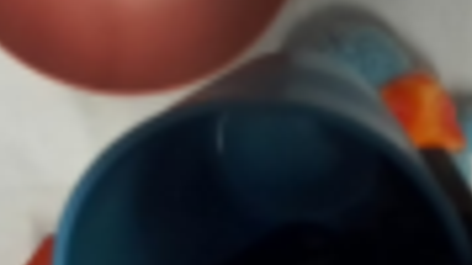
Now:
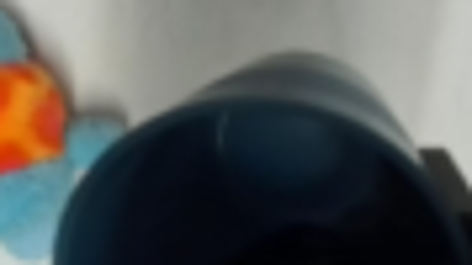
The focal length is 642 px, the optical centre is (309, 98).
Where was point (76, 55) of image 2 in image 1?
[436, 54]
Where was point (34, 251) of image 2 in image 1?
hidden
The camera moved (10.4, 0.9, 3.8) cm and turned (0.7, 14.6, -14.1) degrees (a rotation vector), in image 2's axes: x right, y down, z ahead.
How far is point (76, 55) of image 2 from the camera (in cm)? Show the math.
In image 1: (436, 54)
Lens distortion: small
With the camera's turn undone = (436, 54) rotated by (-0.7, -14.6, 14.1) degrees = (278, 74)
Disparity in x = 278 - 76 = 202 px
Pixels from centre = 278 - 309 = -31 px
Depth = (focal length * move right - pixels from centre * move ahead) / disparity = (642 * 10.4 - (-31) * 3.8) / 202 = (6676.8 - (-117.8)) / 202 = 6794.6 / 202 = 33.6 cm
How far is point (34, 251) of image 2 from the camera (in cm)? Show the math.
In image 1: hidden, so can't triangulate
Depth by eye ≈ 33.5 cm
